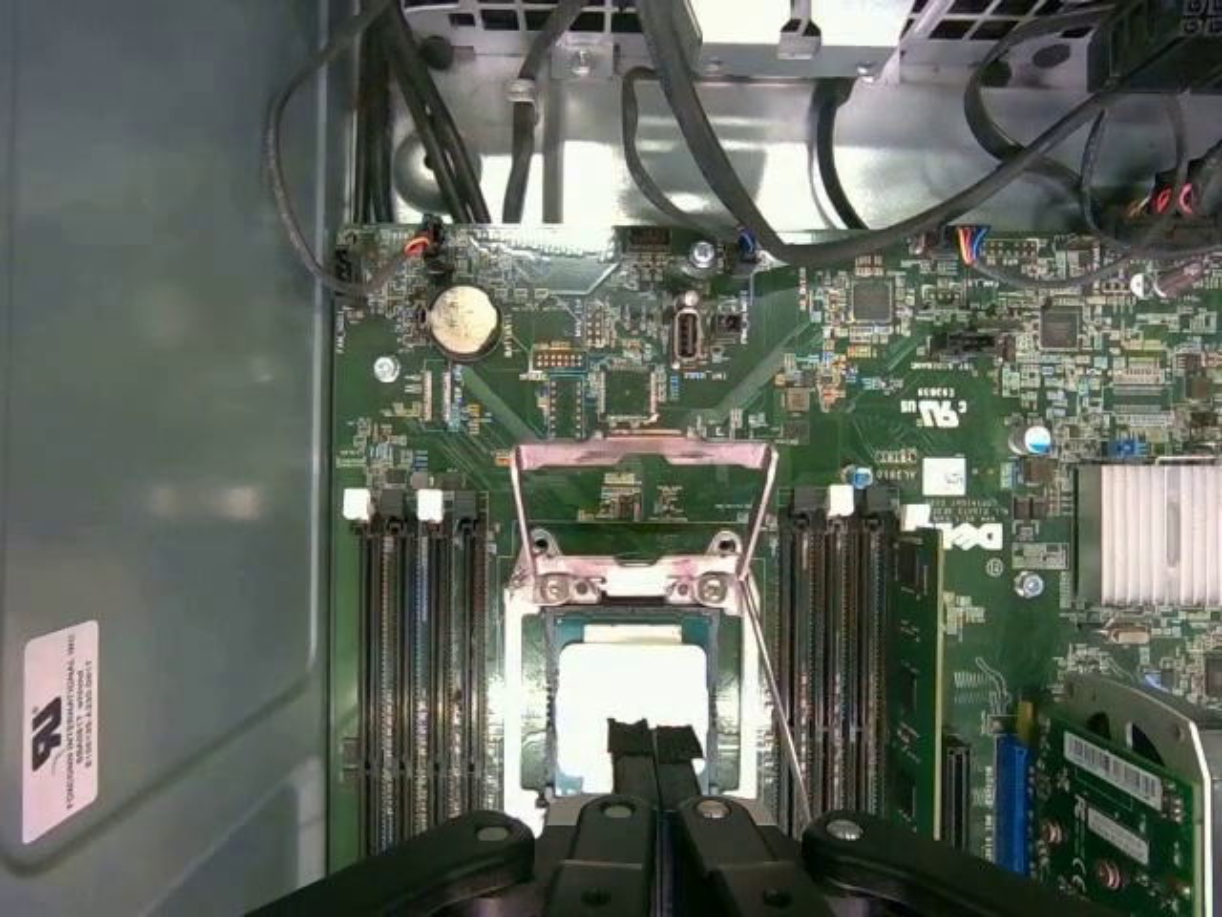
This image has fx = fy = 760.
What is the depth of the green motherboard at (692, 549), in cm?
22.6
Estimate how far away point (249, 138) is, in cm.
17.7
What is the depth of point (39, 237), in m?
0.11
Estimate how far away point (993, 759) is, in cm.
23.0
